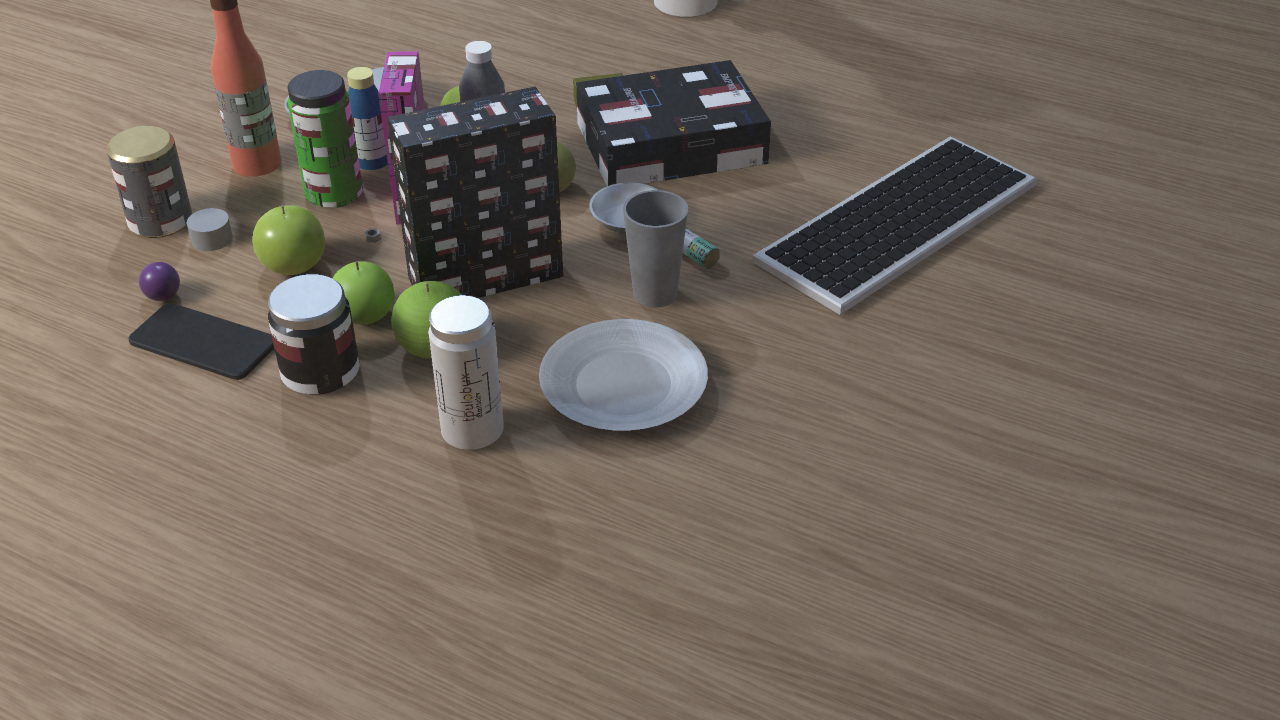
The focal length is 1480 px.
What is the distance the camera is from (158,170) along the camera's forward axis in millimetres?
1655

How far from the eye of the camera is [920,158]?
179.9 cm

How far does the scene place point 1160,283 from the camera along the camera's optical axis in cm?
163.7

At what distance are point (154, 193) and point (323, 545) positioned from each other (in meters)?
0.545

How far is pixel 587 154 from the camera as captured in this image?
1.839m

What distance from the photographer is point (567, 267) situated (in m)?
1.664

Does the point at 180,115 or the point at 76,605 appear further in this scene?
the point at 180,115

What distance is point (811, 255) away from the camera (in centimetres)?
165.1

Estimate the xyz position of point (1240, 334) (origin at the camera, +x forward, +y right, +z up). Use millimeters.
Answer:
(1570, 638, 27)

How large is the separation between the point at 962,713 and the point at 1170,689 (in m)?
0.178

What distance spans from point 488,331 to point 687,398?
0.228 metres

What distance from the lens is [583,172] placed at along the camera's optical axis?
1809 mm

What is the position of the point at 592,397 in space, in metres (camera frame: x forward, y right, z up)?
(1.493, -0.048, -0.038)

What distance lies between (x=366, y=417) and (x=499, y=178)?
0.929 feet

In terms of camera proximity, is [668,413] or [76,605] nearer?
[76,605]

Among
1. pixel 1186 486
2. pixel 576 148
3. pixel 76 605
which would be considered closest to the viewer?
pixel 76 605

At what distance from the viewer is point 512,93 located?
5.072 feet
